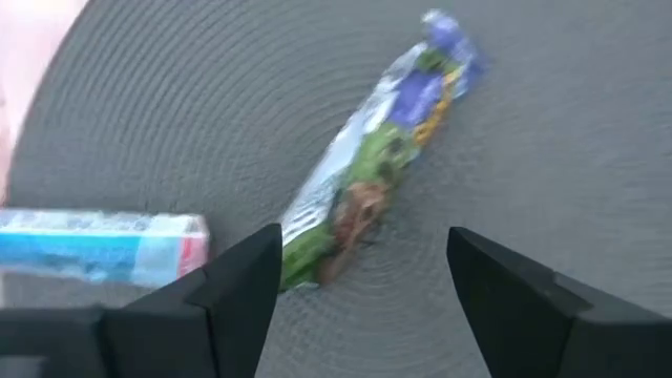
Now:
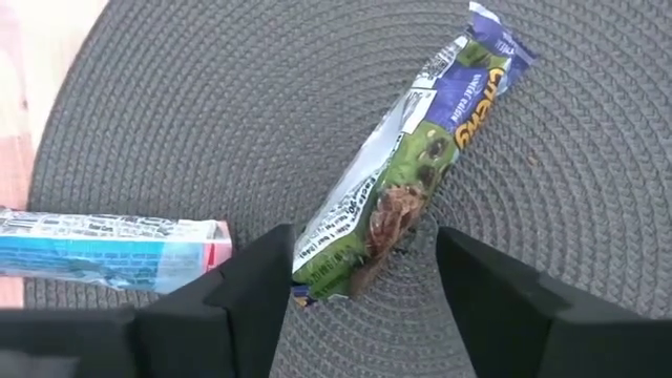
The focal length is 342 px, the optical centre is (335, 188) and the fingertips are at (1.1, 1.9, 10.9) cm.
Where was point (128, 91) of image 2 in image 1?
[105, 92]
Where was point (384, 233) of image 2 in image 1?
[347, 225]
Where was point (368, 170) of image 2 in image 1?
[333, 168]
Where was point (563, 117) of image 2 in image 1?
[518, 117]
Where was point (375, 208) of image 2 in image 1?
[339, 202]
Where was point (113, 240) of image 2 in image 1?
[91, 236]
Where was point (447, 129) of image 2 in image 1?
[406, 129]
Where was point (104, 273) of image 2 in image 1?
[83, 266]
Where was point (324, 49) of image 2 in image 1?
[294, 54]
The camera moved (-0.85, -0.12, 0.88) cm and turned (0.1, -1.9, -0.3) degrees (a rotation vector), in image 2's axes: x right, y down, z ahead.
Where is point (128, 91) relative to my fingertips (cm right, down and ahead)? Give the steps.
Match in image 1: (105, 92)
Lens distortion: small
With the camera's turn undone = (105, 92) rotated by (-0.1, 1.9, 0.3) degrees = (122, 94)
Disparity in x = 122 - 128 = -6 px, too small to triangulate
Estimated depth ≈ 16.4 cm
Right of the camera = (x - centre x) × depth / focal length = (128 - 335) × 16.4 / 342 = -9.9 cm
Down from the camera = (y - centre y) × depth / focal length = (91 - 188) × 16.4 / 342 = -4.7 cm
Offset = (right, down, depth) - fingertips = (-9.9, -4.7, 16.4) - (1.1, 1.9, 10.9) = (-11.0, -6.6, 5.5) cm
Is that point where the fingertips would close? no
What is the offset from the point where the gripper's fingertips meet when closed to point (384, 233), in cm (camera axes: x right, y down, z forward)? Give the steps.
Match in image 1: (347, 225)
Lens distortion: small
With the camera's turn undone = (347, 225) rotated by (-0.1, 1.9, 0.3) degrees = (358, 226)
Disparity in x = 358 - 384 = -26 px
Pixels from centre = 358 - 335 = 23 px
Depth = (focal length × move right - pixels from centre × move ahead) / disparity = (342 × (-0.85) - 23 × 0.88) / (-26) = (-290.7 - 20.24) / (-26) = -310.94 / (-26) = 12.0 cm
Right of the camera = (x - centre x) × depth / focal length = (384 - 335) × 12.0 / 342 = 1.7 cm
Down from the camera = (y - centre y) × depth / focal length = (233 - 188) × 12.0 / 342 = 1.6 cm
Offset = (right, down, depth) - fingertips = (1.7, 1.6, 12.0) - (1.1, 1.9, 10.9) = (0.6, -0.3, 1.1) cm
Is that point where the fingertips would close? maybe
